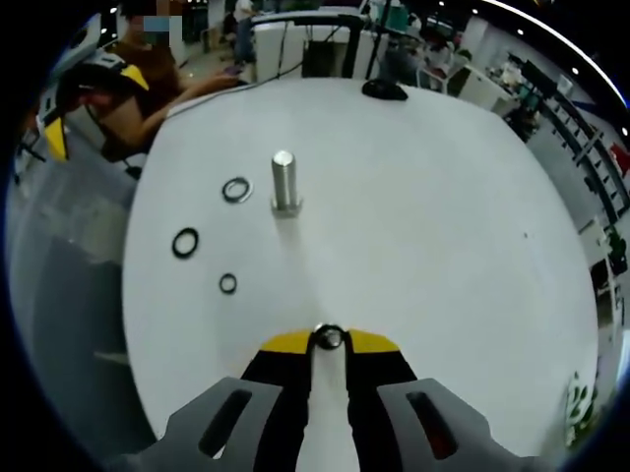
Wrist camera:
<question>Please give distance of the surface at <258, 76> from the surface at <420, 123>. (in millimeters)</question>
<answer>1993</answer>
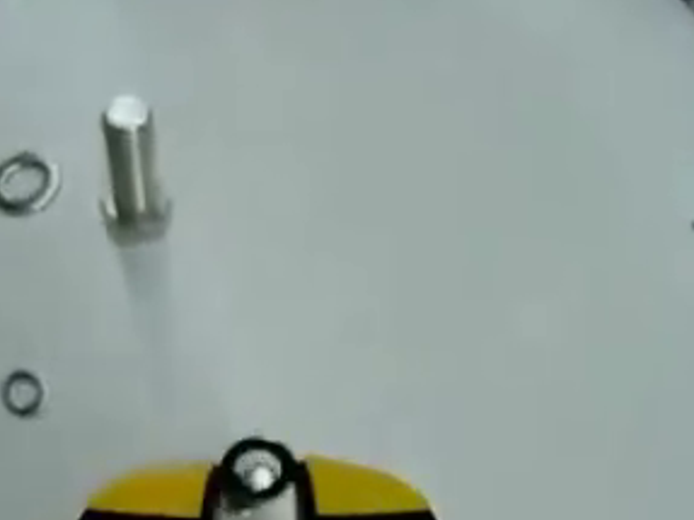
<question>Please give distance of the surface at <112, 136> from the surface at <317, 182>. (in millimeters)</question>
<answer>115</answer>
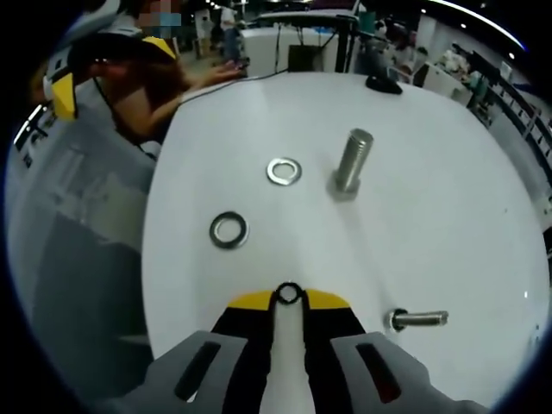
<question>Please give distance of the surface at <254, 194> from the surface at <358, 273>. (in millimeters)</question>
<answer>118</answer>
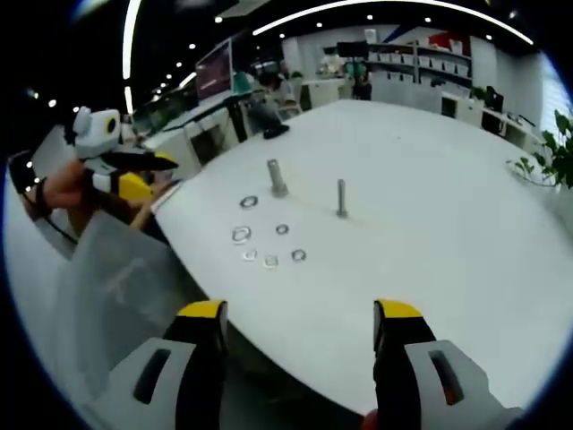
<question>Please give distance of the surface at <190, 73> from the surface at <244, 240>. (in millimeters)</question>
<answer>5289</answer>
